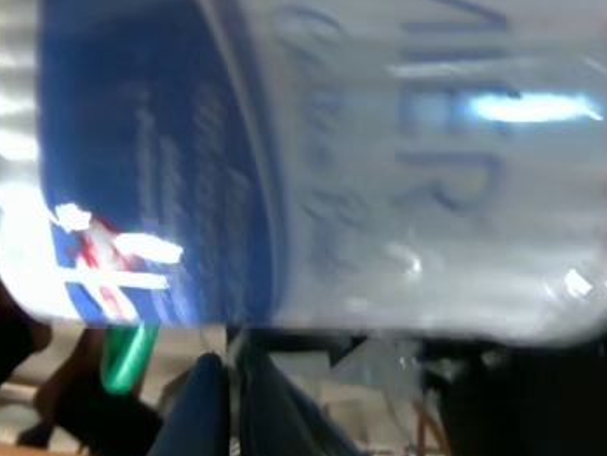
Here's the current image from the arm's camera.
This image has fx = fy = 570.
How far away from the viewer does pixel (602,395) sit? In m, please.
0.173
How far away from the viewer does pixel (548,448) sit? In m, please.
0.170
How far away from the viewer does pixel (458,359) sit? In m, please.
0.201
